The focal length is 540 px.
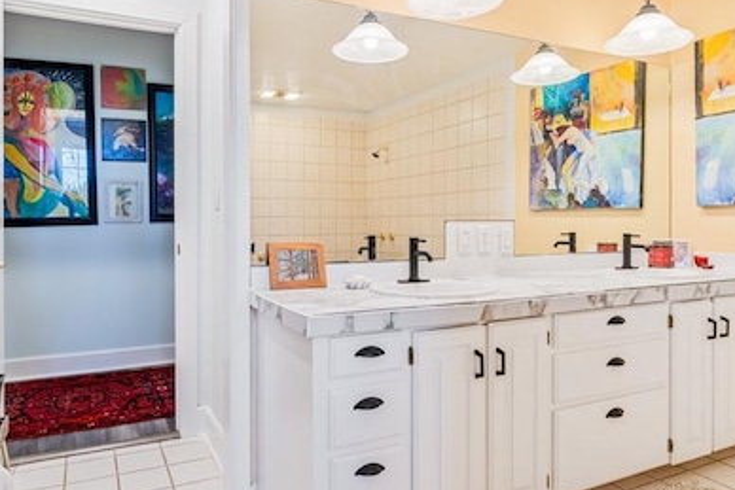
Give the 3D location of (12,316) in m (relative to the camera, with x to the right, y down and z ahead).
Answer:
(-2.43, 0.49, 3.63)

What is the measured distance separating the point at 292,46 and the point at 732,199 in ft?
7.82

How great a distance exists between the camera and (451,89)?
255 cm

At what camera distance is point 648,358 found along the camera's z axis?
86.5 inches

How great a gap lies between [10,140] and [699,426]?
4.18m

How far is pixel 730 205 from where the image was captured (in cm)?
291

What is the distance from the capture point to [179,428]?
2.78 m

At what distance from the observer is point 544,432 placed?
6.28 feet

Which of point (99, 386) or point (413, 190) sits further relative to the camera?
point (99, 386)

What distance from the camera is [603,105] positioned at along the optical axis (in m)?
3.03

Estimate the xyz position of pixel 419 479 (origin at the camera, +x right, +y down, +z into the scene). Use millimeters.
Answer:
(155, 713, 1679)

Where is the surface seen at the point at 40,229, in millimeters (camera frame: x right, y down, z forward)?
(-2258, -108, 3663)

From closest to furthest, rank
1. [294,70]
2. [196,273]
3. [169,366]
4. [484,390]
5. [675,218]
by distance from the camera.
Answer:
[484,390], [294,70], [196,273], [675,218], [169,366]

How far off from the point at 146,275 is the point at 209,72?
1994mm

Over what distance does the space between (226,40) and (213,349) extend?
142cm

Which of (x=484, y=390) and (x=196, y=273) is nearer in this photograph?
(x=484, y=390)

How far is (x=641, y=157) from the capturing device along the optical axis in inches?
122

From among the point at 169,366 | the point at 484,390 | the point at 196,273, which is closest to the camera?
the point at 484,390

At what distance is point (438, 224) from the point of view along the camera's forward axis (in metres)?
2.49

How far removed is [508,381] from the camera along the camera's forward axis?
1832 mm

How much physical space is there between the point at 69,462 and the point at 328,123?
6.30 ft

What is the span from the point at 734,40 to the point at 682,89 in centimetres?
34

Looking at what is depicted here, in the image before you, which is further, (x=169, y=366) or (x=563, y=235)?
(x=169, y=366)
